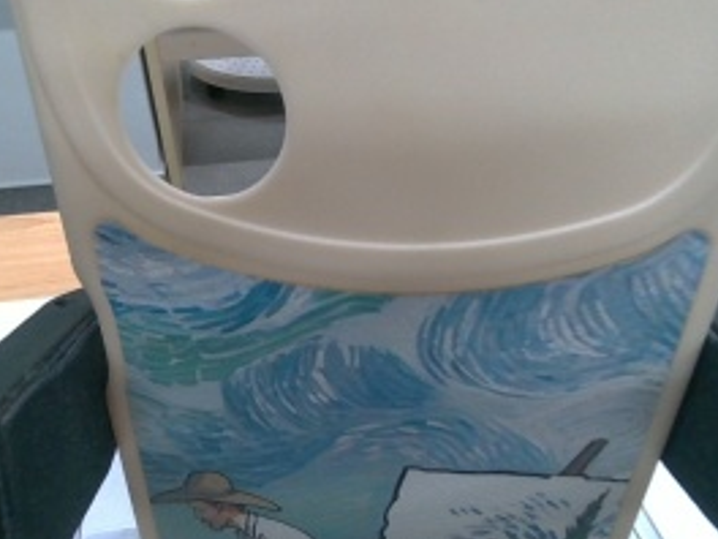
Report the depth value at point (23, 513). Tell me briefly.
6.1 cm from the camera.
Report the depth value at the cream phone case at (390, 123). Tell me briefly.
6.0 cm from the camera.
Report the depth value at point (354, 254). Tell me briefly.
6.4 cm from the camera.
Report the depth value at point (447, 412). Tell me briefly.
7.5 cm from the camera.
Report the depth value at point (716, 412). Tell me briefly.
7.5 cm from the camera.
